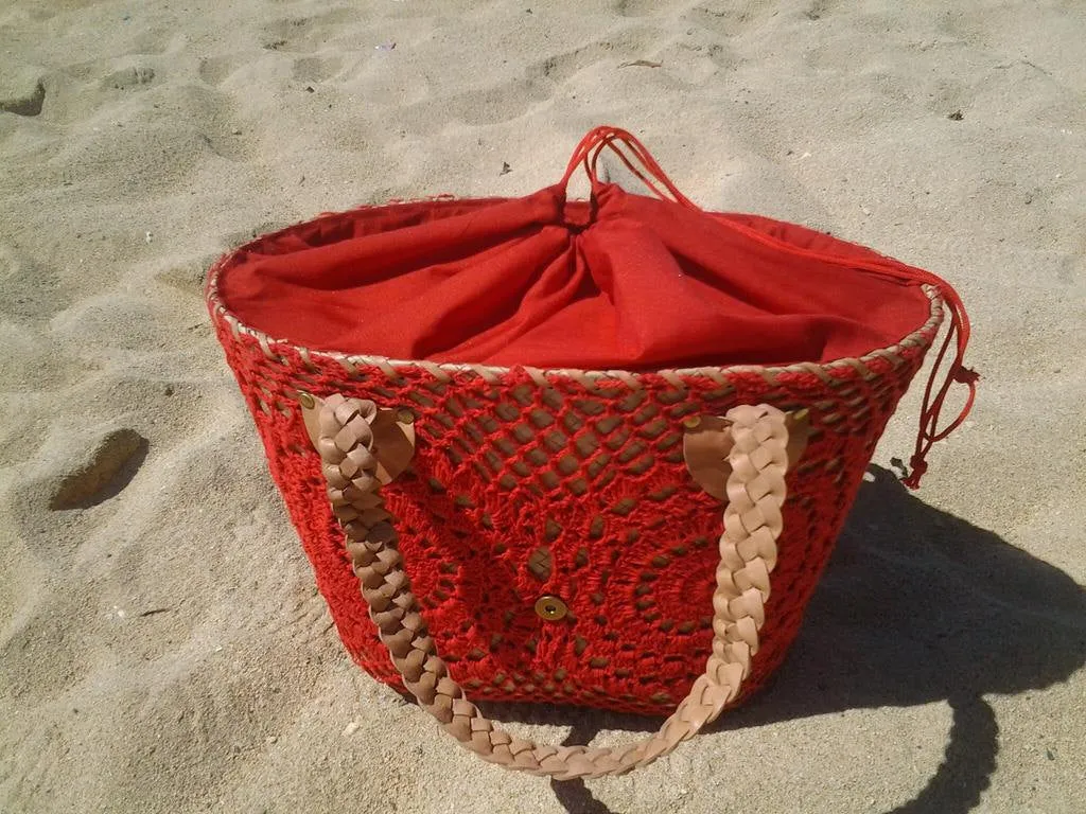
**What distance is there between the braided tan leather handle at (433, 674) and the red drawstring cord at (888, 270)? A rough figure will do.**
That's roughly 415 millimetres.

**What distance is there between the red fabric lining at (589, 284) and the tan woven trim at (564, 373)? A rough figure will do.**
That's roughly 137 millimetres.

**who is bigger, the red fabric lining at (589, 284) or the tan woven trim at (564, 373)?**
The red fabric lining is physically larger.

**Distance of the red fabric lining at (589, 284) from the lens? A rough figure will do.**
The depth is 831 millimetres.

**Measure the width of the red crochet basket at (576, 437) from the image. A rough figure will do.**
It's about 423 millimetres across.

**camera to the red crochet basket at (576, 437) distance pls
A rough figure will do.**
Somewhere near 732 millimetres.

